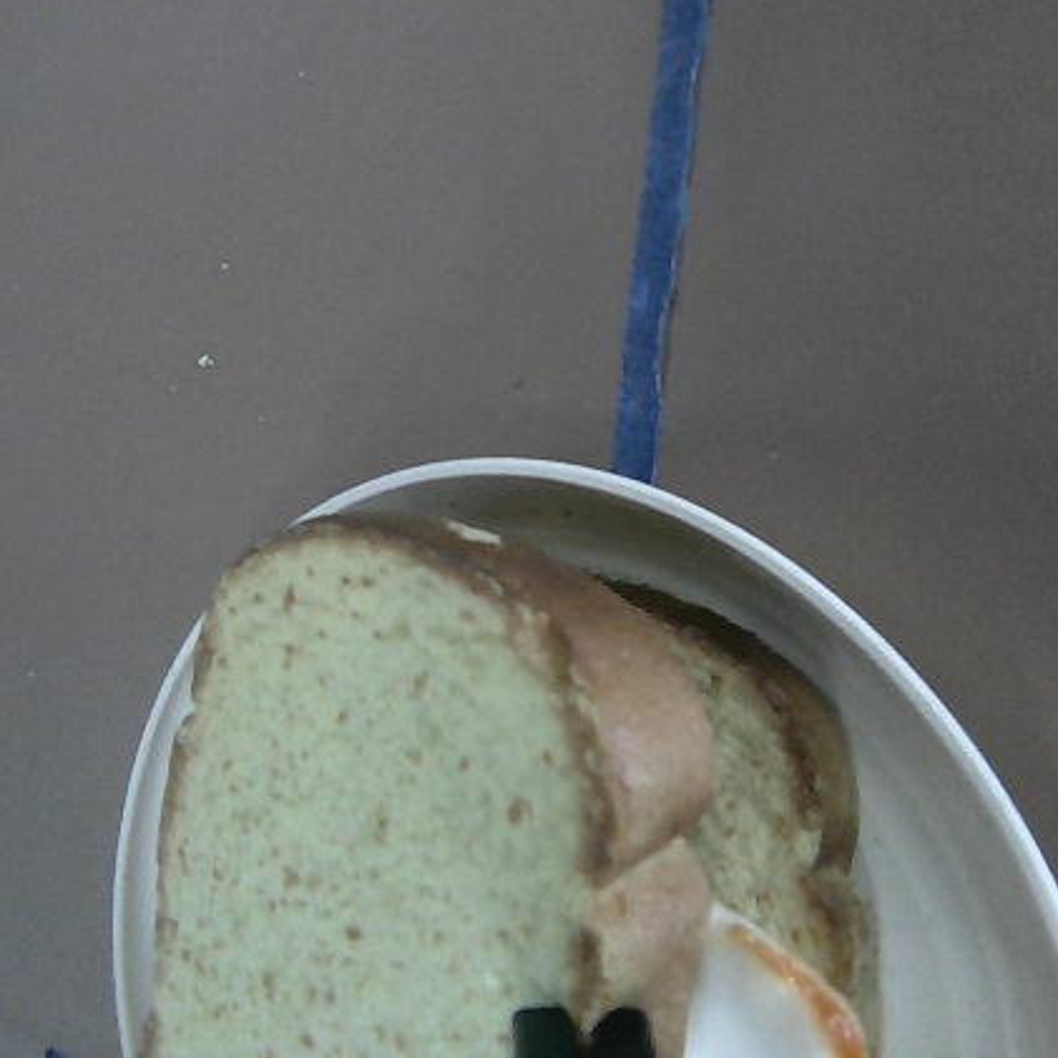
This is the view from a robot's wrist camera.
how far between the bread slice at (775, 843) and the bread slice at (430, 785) 5.8 cm
